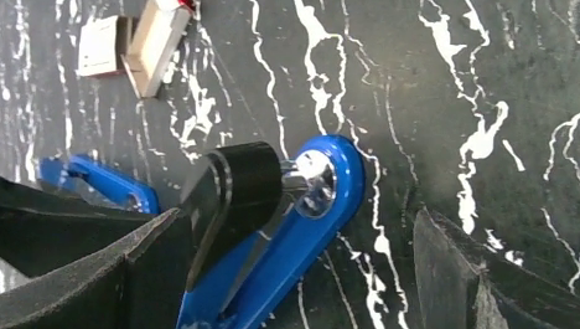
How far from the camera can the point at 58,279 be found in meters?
0.10

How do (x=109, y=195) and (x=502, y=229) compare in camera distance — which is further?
(x=109, y=195)

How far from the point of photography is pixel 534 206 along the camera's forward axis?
0.16m

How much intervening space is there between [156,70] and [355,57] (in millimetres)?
167

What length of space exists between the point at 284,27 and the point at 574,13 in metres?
0.14

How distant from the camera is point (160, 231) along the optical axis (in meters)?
0.13

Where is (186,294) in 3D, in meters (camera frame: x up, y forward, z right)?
(-0.053, 0.221, -0.041)

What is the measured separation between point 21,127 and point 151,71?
1.114 feet

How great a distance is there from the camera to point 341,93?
223 mm

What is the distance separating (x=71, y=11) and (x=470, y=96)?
422 millimetres

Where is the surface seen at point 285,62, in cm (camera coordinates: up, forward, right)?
(4.8, 25.2, -0.2)

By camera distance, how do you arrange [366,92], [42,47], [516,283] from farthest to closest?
[42,47], [366,92], [516,283]

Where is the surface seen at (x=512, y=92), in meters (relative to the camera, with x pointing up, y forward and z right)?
(0.023, 0.163, 0.070)

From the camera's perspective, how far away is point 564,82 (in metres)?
0.15

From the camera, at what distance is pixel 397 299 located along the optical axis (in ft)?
0.65

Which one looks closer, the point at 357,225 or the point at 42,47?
the point at 357,225

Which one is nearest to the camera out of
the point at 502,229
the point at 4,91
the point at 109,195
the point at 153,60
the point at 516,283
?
the point at 516,283

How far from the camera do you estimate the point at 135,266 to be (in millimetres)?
110

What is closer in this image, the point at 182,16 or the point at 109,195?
the point at 182,16

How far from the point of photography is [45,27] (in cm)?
55.3

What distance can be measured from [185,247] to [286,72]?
12.5cm

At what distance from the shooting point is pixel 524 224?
0.16 metres

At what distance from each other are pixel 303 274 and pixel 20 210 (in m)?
0.13
